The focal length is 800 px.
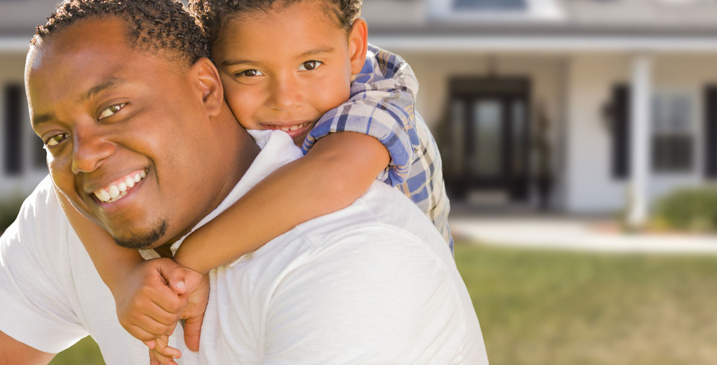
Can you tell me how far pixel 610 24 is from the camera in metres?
13.9

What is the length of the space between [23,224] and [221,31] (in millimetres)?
711

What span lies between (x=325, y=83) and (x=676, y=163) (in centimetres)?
1498

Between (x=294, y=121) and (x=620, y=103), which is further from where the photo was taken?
(x=620, y=103)

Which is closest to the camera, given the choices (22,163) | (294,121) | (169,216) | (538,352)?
(169,216)

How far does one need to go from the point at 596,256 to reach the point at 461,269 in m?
2.10

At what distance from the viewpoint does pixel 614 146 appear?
15.5 meters

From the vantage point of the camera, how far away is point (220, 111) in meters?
1.83

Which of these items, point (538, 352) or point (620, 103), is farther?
point (620, 103)

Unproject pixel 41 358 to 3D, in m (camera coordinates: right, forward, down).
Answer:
(-0.85, 2.13, 0.47)

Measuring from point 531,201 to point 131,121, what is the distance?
15.6 metres

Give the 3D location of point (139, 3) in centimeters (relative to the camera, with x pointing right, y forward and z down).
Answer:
(-47, 171, -39)

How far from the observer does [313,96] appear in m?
2.02

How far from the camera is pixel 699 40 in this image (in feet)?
44.9

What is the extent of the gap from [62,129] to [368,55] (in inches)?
38.9

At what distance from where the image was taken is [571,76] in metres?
15.7

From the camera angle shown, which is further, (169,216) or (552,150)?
(552,150)

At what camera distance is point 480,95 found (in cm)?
1667

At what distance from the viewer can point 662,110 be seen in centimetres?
1566

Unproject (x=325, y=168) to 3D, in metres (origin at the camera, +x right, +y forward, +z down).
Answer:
(-0.07, 1.61, -0.03)

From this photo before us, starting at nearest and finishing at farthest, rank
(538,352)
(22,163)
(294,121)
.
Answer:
(294,121) → (538,352) → (22,163)

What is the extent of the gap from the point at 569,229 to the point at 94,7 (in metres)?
11.8

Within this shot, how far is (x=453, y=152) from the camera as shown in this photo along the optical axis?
1675 centimetres
